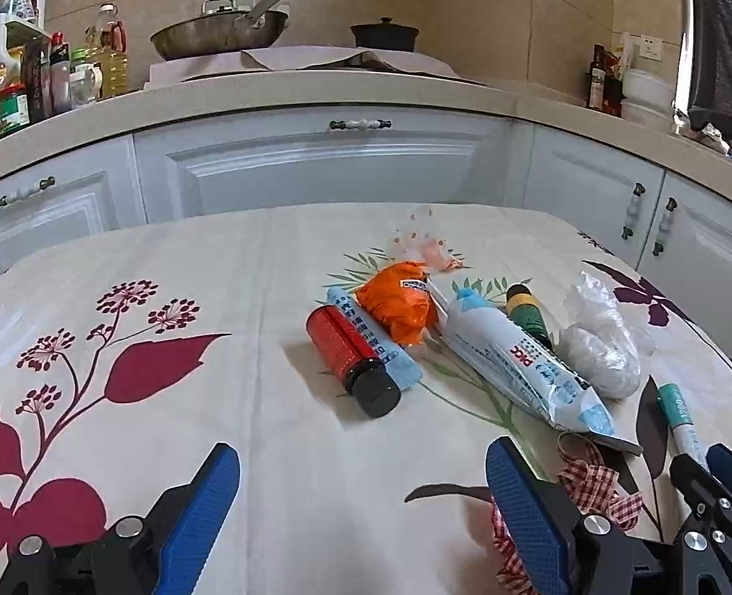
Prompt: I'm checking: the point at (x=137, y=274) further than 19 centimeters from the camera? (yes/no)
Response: Yes.

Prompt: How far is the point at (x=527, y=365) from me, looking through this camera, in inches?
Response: 7.1 inches.

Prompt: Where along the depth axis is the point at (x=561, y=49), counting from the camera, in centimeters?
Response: 83.3 centimeters.

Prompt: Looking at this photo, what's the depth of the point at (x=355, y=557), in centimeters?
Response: 11.8 centimeters.

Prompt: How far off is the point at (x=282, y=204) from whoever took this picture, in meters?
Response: 0.676 meters.

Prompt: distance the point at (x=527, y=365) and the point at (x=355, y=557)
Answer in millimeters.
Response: 122 millimeters.

